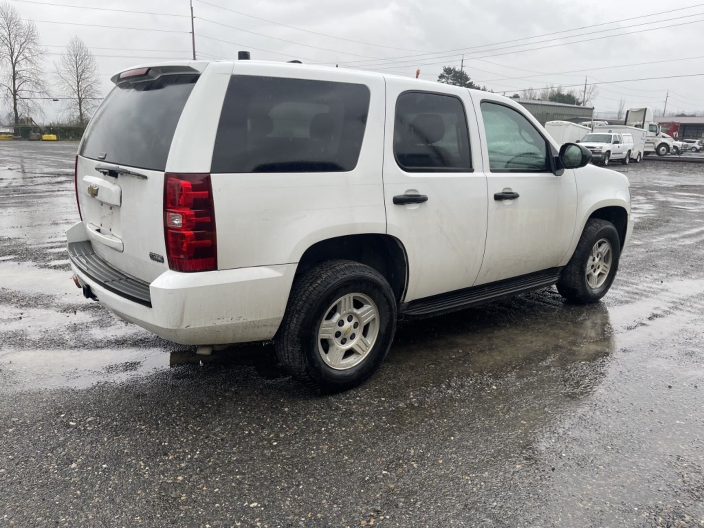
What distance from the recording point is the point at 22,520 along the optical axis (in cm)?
237

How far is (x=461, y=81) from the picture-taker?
5712 cm

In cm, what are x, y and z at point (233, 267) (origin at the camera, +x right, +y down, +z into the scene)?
(-64, 2, 298)

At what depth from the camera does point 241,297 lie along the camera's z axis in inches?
119

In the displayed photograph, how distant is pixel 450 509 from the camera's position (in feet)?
8.23

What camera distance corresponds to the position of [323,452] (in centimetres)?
293

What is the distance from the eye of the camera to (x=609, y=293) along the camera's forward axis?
596 centimetres

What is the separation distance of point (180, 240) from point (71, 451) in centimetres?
124

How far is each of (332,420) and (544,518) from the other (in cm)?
127

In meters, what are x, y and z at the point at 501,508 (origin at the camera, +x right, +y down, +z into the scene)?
(0.68, 1.12, 2.53)

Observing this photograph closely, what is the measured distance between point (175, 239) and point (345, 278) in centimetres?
102

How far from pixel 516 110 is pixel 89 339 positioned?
12.8ft

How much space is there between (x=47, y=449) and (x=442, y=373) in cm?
247

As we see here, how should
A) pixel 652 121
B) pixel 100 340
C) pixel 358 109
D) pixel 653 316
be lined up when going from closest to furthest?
pixel 358 109, pixel 100 340, pixel 653 316, pixel 652 121

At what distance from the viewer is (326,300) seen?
3.31m

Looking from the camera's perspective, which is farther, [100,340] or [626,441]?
[100,340]

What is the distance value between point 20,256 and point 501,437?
625cm

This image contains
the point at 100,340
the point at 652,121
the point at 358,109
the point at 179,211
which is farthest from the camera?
the point at 652,121

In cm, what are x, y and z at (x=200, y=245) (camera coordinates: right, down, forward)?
(-78, -9, 287)

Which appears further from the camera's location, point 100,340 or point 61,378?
point 100,340

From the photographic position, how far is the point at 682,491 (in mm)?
2680

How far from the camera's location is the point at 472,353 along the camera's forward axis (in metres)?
4.29
